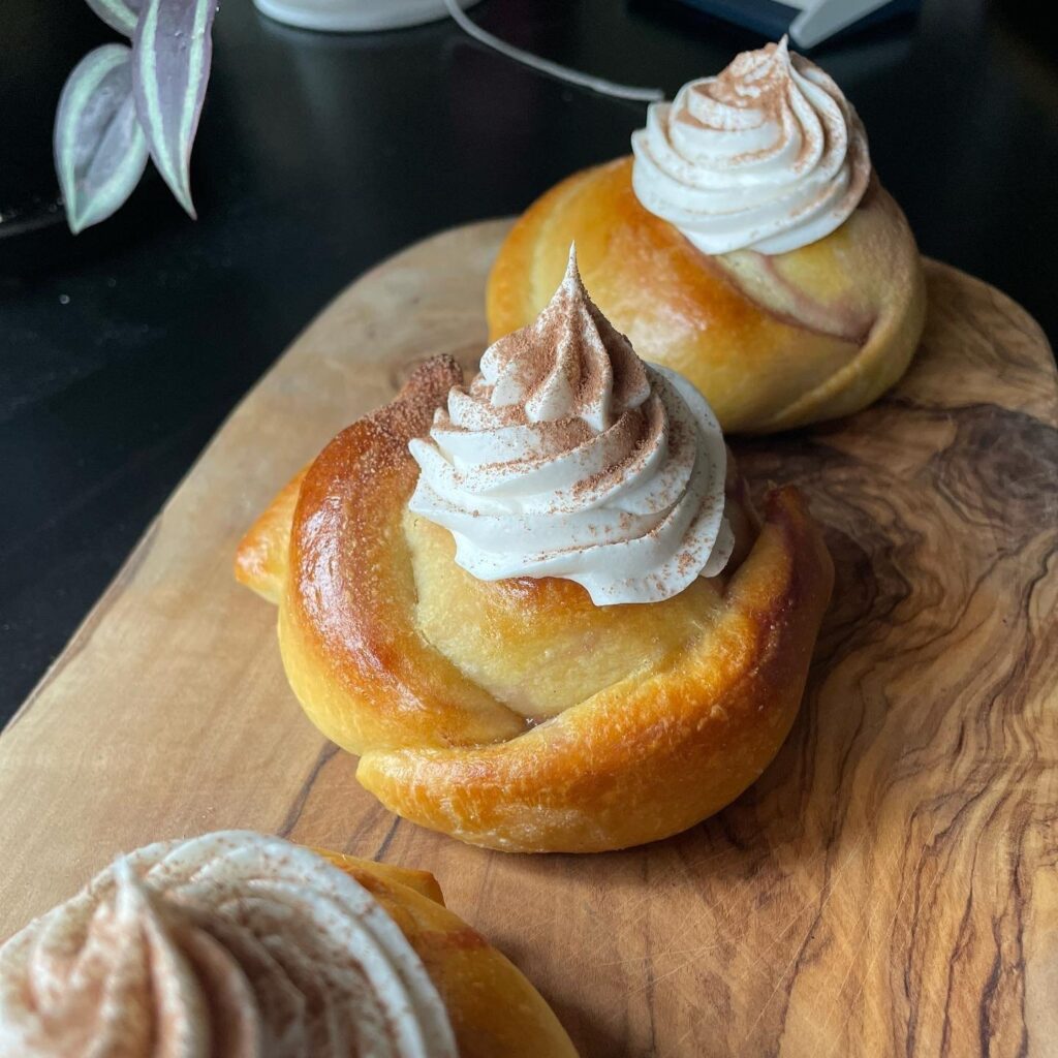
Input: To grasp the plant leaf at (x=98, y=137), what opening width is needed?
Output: 2.2 cm
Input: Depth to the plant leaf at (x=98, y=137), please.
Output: 40.1 cm
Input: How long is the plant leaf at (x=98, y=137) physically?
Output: 4.5 cm
